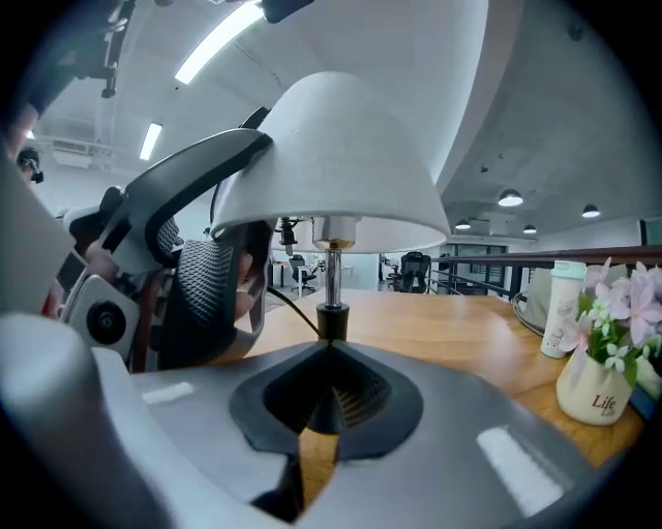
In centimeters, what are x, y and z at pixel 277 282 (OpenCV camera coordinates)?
(-178.7, 66.5, 500.1)

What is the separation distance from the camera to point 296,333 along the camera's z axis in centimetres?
38.1

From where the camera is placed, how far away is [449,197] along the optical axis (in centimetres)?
456.6

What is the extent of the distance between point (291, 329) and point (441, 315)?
0.502m

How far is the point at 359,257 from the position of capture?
4.249m

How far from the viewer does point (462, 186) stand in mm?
3653

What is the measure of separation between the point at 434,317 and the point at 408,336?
186 mm

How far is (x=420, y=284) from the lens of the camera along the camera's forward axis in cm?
253.4

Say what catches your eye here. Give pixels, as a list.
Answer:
- chrome stem (331, 273)

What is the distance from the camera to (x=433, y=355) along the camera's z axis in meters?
0.264

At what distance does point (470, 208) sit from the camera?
4493 millimetres

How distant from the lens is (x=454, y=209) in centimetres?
488.2

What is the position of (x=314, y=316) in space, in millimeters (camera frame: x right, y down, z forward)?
(-56, 179, 500)
